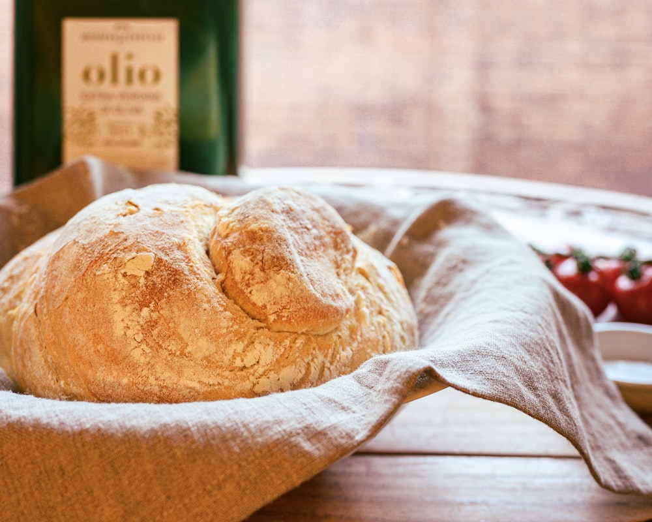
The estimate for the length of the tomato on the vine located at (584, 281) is 3.3 centimetres.
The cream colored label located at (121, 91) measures 5.8 centimetres across.
